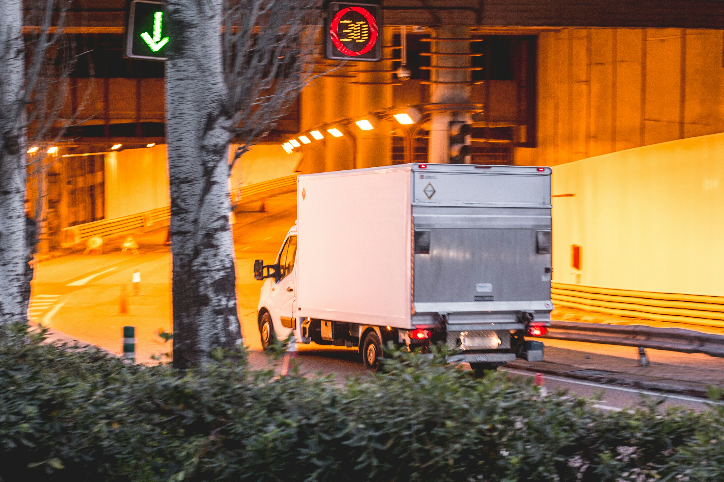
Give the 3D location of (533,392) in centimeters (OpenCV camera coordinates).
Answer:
(97, 85, 562)

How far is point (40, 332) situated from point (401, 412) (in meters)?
3.40

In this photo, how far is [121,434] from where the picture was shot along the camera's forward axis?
6183mm

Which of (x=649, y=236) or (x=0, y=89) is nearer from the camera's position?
(x=0, y=89)

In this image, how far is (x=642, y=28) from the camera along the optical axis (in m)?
20.1

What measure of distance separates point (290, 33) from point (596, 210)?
50.4 feet

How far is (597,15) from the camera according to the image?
1899 cm

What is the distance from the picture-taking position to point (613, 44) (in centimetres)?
2247

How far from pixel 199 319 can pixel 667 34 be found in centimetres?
1631

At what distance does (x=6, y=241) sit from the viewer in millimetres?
9070

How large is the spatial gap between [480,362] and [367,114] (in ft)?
53.5

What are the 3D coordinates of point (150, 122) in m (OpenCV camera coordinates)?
(-6.97, -3.93, 33.72)

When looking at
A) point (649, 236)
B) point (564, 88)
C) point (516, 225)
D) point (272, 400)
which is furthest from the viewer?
point (564, 88)

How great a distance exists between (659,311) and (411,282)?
9.35 m

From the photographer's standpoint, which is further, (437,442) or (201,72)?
(201,72)

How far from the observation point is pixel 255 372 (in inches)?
239

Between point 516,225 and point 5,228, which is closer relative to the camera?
point 5,228

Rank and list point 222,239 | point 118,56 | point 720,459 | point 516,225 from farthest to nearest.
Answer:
point 118,56 → point 516,225 → point 222,239 → point 720,459

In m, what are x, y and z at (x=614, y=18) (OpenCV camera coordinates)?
(4.84, -4.28, 19.09)

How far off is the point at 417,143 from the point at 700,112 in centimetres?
1813

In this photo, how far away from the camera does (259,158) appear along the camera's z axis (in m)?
63.3

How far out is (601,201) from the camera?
22779 mm

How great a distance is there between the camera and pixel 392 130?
3440cm
